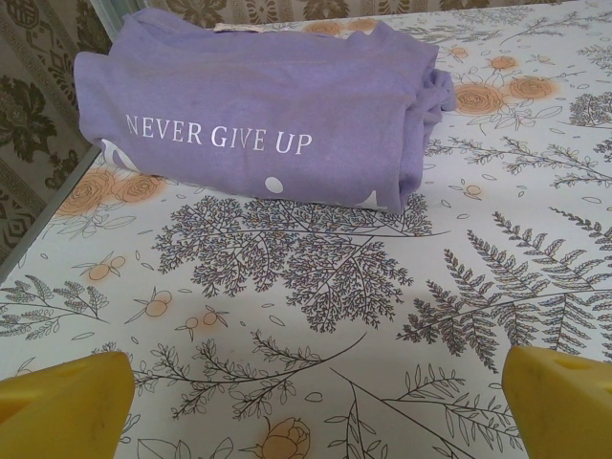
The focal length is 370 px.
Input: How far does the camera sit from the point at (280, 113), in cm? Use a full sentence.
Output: In camera coordinates, the point at (280, 113) has a depth of 20.1 cm.
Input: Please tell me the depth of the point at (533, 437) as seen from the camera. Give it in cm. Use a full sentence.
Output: From the lens, the point at (533, 437) is about 8.3 cm away.
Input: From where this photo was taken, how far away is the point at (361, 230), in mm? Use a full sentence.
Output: The estimated depth of the point at (361, 230) from the camera is 202 mm.
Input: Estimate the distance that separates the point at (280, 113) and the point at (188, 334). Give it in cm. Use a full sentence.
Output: The distance separating the point at (280, 113) and the point at (188, 334) is roughly 12.2 cm.
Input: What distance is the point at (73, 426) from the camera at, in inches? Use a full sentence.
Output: The point at (73, 426) appears at a camera distance of 2.9 in.
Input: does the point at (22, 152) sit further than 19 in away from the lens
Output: no
